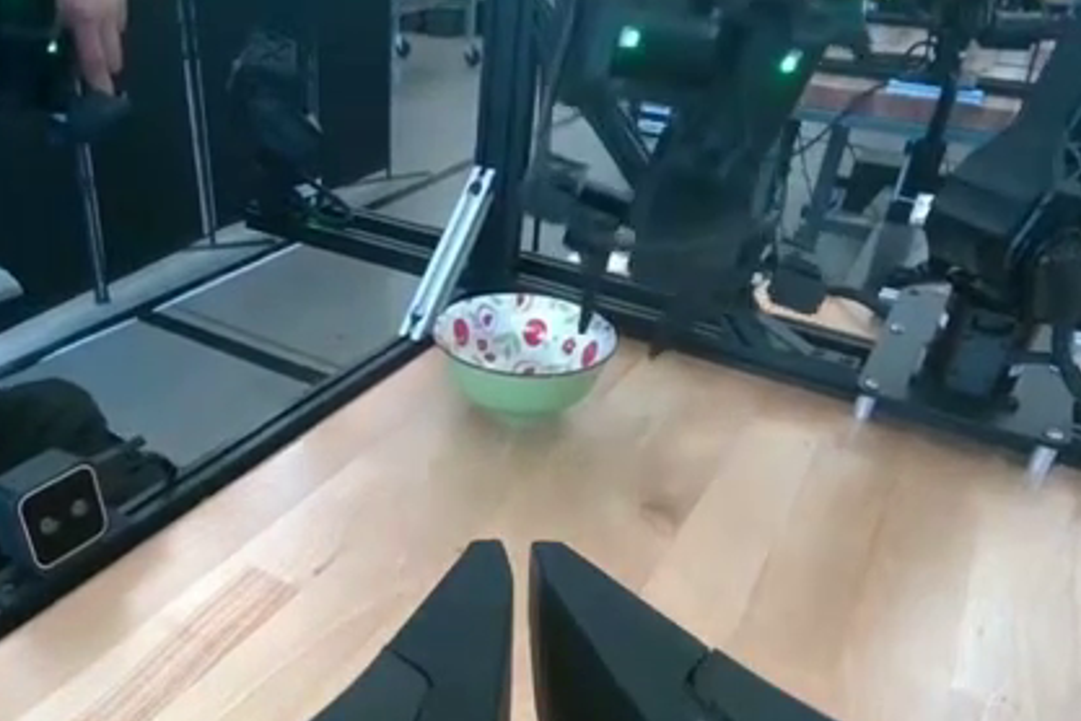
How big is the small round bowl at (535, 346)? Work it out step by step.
Physical span ≈ 12.0 cm
Edge pixels: (449, 356), (610, 356)
Apparent span = 610 − 449 = 161 px
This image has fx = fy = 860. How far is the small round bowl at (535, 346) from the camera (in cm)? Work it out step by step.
Depth = focal length × physical span ÷ apparent span = 860 × 12.0 ÷ 161 = 64.1 cm
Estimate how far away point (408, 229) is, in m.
0.909
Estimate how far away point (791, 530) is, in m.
0.534
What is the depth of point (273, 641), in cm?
42.6
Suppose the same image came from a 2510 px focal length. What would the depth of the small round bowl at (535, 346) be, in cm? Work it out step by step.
Depth = focal length × physical span ÷ apparent span = 2510 × 12.0 ÷ 161 = 187.1 cm
